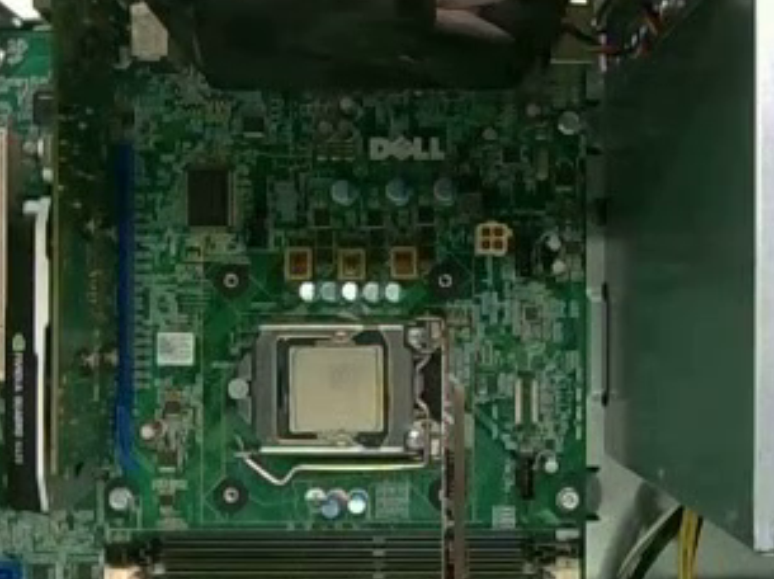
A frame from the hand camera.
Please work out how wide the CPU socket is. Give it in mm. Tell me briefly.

Looks like 46 mm.

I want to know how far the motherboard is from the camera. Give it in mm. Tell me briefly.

353 mm, roughly.

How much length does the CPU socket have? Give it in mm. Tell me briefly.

Roughly 66 mm.

